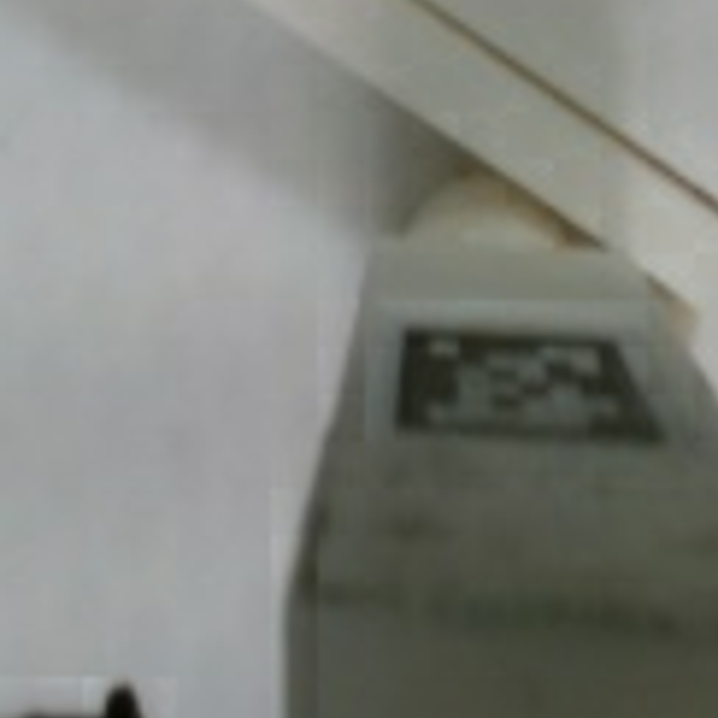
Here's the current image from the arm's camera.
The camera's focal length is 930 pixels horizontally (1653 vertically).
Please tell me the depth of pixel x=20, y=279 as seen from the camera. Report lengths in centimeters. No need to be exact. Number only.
14
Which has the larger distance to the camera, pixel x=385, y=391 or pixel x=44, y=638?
pixel x=44, y=638
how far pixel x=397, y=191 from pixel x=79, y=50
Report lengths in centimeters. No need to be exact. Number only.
5
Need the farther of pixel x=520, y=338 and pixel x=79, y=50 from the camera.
pixel x=79, y=50
